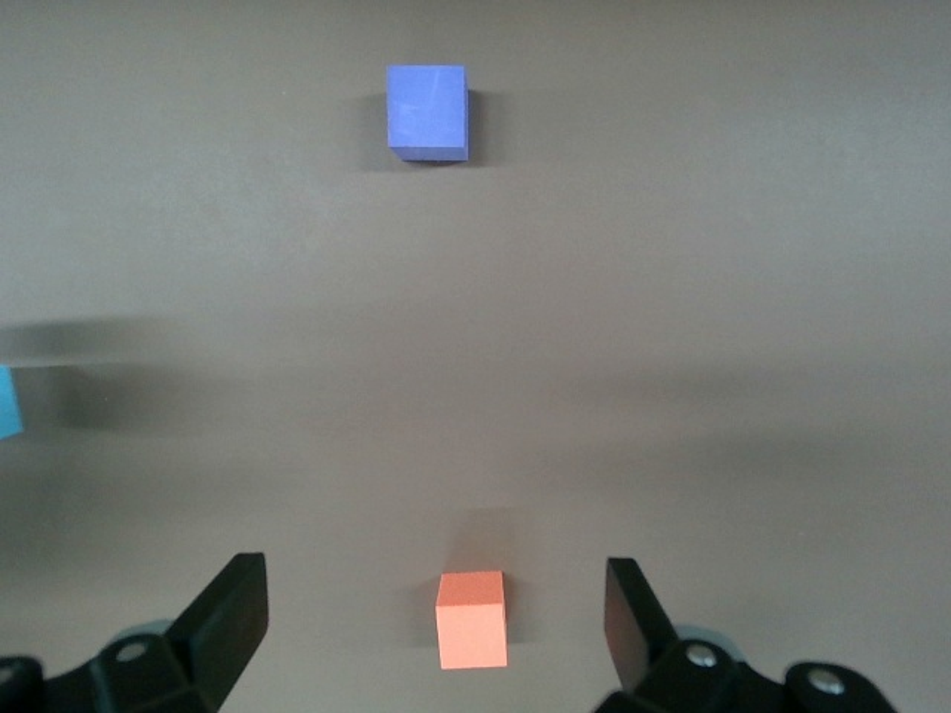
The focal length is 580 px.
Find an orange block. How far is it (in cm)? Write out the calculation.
Pixel: (471, 618)
Endpoints: (435, 622), (505, 618)
Size in the image = sqrt((505 - 435)^2 + (622 - 618)^2) = 70 px
Real size: about 6.3 cm
Distance = focal length * real size / size in the image = 580 * 6.3 / 70 = 52.2 cm
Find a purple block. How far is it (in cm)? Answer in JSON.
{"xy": [427, 112], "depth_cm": 43.9}
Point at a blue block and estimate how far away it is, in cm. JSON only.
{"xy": [8, 401], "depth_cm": 54.0}
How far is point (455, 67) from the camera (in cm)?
43.1
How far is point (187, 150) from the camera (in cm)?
50.6
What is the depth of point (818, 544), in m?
0.558
